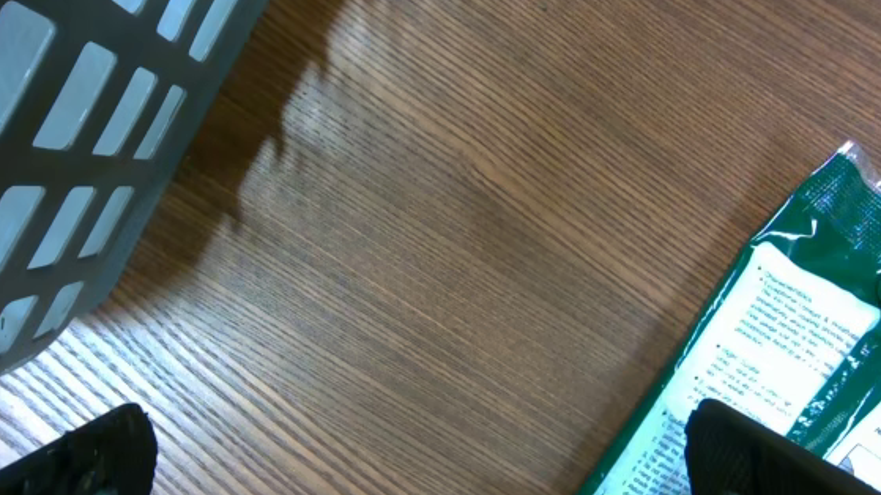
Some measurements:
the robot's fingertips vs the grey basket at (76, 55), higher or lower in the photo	lower
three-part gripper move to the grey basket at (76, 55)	left 8.4 cm / up 6.1 cm / forward 6.2 cm
